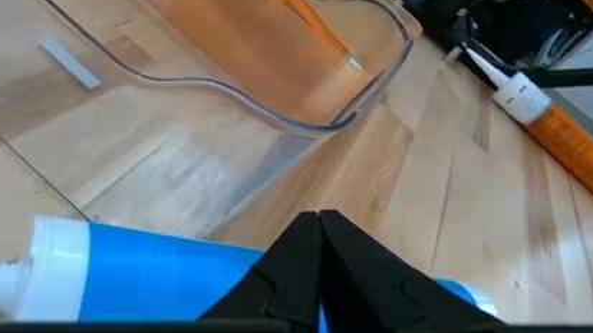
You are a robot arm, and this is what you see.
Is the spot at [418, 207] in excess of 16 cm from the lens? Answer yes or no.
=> yes
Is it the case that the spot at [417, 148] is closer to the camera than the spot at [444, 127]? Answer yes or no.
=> yes
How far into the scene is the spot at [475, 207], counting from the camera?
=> roughly 43 cm
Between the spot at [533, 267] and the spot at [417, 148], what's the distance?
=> roughly 14 cm
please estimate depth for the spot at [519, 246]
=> roughly 43 cm
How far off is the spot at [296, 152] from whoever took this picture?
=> roughly 32 cm
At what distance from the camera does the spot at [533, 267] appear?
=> roughly 42 cm
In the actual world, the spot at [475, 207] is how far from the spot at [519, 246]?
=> roughly 5 cm
